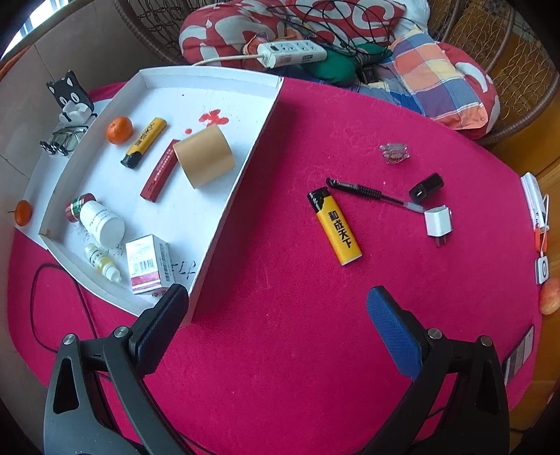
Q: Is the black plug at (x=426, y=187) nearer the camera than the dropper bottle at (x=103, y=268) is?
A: Nope
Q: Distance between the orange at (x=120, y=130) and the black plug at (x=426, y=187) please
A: 15.8 inches
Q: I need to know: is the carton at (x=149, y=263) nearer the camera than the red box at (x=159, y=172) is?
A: Yep
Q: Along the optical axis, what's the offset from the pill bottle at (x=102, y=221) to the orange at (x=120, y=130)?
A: 2.0 inches
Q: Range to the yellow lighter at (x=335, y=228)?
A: 8.0 inches
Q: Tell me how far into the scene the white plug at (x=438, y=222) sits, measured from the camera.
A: 7.7 inches
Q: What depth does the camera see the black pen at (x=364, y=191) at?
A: 8.8 inches
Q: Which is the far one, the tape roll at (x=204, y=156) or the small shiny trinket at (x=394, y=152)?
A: The small shiny trinket
